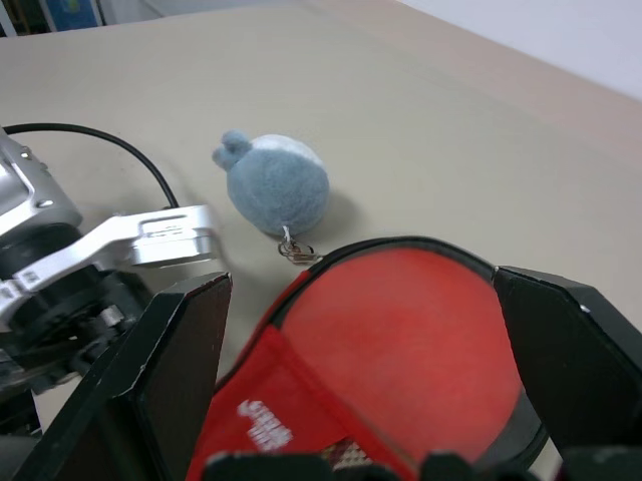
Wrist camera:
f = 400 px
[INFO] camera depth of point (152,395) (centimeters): 6.1
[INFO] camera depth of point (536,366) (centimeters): 8.3
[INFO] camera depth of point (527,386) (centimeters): 8.6
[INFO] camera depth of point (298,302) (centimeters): 25.9
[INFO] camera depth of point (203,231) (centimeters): 18.9
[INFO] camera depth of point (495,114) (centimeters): 48.8
